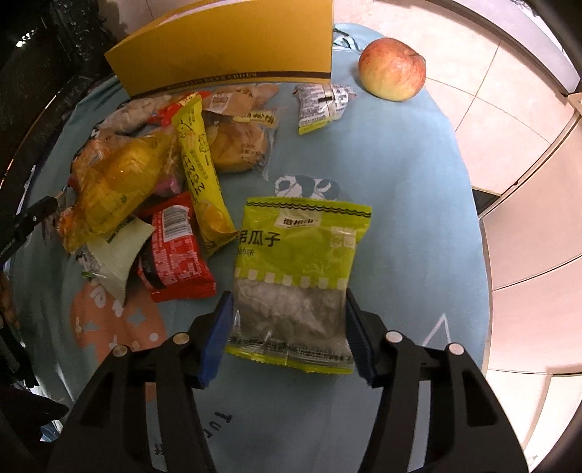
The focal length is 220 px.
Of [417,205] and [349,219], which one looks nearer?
[349,219]

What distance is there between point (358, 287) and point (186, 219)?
0.12 meters

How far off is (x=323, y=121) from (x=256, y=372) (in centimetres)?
20.9

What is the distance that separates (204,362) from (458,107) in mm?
715

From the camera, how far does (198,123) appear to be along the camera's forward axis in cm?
15.1

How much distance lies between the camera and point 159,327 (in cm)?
14.1

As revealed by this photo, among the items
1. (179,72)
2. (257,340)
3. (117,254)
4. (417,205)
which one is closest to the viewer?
(257,340)

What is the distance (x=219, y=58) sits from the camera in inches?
7.79

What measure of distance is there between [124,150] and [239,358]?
165mm

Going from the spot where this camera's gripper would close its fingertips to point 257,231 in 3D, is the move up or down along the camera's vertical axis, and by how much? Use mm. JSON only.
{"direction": "up", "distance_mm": 40}

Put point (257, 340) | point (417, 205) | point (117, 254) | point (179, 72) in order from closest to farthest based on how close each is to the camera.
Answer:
1. point (257, 340)
2. point (117, 254)
3. point (417, 205)
4. point (179, 72)

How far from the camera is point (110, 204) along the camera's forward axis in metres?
0.12

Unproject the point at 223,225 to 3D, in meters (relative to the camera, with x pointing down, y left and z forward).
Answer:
(-0.008, 0.043, 0.145)

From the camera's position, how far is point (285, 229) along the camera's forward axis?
0.12 metres

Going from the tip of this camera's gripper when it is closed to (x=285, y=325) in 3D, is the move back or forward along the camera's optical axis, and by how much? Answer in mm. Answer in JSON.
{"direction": "back", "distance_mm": 23}

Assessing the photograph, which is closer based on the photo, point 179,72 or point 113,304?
point 113,304

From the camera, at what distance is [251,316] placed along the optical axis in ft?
0.36

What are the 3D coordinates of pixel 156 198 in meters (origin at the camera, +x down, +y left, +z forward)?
(-0.034, 0.114, 0.167)

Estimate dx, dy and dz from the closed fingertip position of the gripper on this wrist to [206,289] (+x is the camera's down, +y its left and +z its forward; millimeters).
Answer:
(-3, 56, 9)

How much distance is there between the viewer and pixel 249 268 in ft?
0.39

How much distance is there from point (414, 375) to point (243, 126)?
19.4 cm

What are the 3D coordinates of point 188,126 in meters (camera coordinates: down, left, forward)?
(-0.088, 0.080, 0.149)

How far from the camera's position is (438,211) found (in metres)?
0.15

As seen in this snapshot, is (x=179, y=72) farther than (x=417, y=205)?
Yes

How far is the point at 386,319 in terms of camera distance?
0.423 ft

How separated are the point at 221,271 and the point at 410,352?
0.13 m

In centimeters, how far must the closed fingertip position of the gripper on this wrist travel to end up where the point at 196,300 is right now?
7.0
